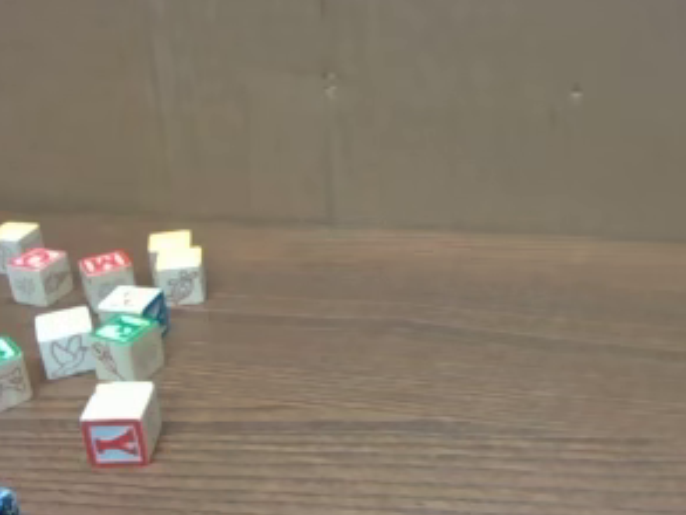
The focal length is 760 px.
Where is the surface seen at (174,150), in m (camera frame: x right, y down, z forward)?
(-0.144, -0.092, 0.663)

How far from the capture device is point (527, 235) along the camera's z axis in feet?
2.010

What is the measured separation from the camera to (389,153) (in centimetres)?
61.3

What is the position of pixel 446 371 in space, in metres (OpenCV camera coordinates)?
(0.062, 0.067, 0.449)

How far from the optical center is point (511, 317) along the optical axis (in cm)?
49.9

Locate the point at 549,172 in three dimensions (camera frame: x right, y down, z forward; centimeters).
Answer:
(16.2, -6.7, 58.5)

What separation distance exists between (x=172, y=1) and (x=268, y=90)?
10.1 cm

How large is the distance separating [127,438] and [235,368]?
0.093 metres

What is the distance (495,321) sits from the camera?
1.629 feet

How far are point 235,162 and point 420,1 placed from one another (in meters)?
0.207

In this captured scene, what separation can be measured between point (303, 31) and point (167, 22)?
0.113m

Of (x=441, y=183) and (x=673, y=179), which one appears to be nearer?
(x=673, y=179)

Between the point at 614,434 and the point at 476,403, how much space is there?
7.5 centimetres

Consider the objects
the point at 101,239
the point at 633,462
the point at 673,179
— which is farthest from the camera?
the point at 101,239

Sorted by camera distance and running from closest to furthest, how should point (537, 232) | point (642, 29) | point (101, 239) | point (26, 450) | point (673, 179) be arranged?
point (26, 450), point (642, 29), point (673, 179), point (537, 232), point (101, 239)

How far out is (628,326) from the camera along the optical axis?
481mm

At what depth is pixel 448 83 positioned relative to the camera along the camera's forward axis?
57.6cm

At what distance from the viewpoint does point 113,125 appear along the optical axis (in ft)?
2.188

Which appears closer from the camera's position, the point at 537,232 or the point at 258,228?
the point at 537,232

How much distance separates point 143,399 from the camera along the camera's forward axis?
0.389 m

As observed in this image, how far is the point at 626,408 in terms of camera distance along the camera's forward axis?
0.406 meters

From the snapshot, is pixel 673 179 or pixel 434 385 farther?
pixel 673 179

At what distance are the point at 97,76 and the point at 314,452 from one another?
41.1 cm
